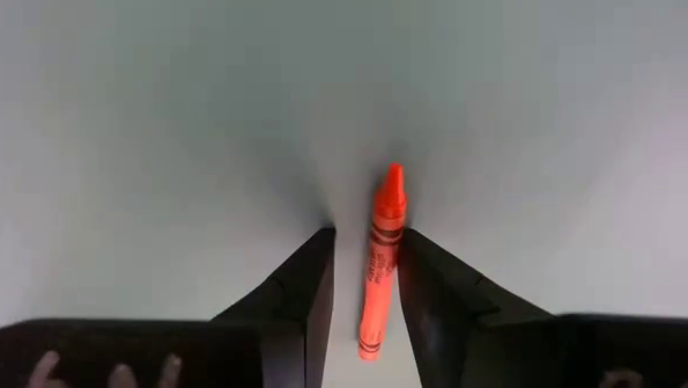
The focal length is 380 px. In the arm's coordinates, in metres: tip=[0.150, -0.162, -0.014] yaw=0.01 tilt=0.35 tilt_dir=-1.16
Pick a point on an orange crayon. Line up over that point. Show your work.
Orange crayon: pixel (378, 273)
Where the gripper would land: (358, 245)
Error right in the image ≈ 0.004 m
Error up in the image ≈ -0.003 m
Image right, in the arm's axes = (cos(yaw), sin(yaw)) = (cos(0.01), sin(0.01)) = (1.000, 0.010)
Image up, in the arm's axes = (-sin(yaw), cos(yaw)) = (-0.010, 1.000)
Move = error right × image right + error up × image up = 0.004 × (1.000, 0.010) + (-0.003) × (-0.010, 1.000) = (0.004, -0.003) m
Target = tip + move = (0.150, -0.162) + (0.004, -0.003) = (0.154, -0.165) m
Distance to move = √(0.004² + (-0.003)²) = 0.005 m
Already lined up (within 0.02 m)? 0.005 < 0.02, so yes
